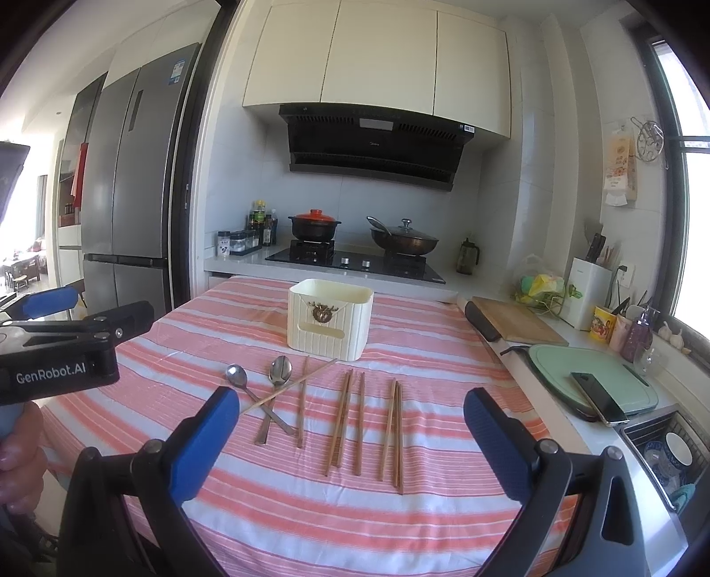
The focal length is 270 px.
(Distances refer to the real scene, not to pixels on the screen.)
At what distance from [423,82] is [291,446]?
53.75 inches

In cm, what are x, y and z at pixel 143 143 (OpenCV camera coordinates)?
(-93.5, -74.0, 79.4)

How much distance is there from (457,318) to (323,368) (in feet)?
1.807

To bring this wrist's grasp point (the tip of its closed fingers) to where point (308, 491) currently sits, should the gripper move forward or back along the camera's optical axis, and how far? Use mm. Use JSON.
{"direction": "forward", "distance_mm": 126}

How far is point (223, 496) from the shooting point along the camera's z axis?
0.725ft

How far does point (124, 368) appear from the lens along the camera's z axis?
1.225 ft

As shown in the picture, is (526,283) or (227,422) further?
(526,283)

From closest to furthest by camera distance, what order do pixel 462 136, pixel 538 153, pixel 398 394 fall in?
1. pixel 398 394
2. pixel 538 153
3. pixel 462 136

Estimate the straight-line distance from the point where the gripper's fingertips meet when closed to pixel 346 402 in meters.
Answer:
0.313

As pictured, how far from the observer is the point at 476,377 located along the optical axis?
0.526 meters

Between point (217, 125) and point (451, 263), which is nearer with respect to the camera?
point (217, 125)

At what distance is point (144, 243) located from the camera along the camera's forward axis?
94.6cm

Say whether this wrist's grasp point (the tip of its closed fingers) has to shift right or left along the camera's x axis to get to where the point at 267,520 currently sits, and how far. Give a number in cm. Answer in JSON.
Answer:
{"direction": "left", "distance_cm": 8.6}

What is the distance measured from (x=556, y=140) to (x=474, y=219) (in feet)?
2.267

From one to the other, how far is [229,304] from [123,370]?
393mm

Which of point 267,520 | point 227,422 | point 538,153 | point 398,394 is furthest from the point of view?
point 538,153

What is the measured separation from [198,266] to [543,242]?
1468mm

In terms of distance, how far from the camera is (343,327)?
0.521 m

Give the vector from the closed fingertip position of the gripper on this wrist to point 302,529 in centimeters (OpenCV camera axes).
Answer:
(-4.9, 18.8, 7.6)

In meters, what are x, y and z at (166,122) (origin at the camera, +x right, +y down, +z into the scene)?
(-0.787, -0.789, 0.761)

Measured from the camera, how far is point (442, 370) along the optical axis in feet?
1.784

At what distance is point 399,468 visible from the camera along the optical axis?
0.302 meters

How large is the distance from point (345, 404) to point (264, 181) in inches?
56.51

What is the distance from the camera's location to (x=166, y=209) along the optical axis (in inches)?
34.97

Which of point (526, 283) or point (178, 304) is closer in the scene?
point (526, 283)

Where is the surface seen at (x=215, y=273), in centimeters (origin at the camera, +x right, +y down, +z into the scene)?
(-56.7, -14.3, 104.5)

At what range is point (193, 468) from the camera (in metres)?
0.068
